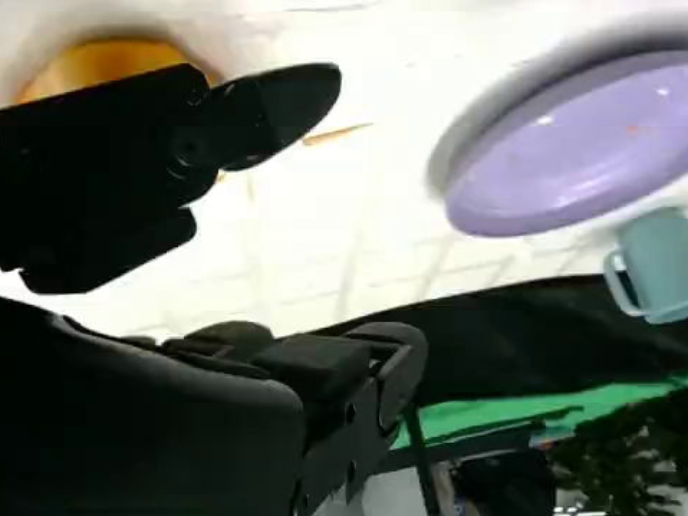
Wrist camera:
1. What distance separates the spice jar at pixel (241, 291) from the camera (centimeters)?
I don't see the spice jar anywhere in the frame.
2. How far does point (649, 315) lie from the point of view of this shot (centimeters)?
56.4 cm
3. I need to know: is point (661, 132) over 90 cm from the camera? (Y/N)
N
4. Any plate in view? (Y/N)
Y
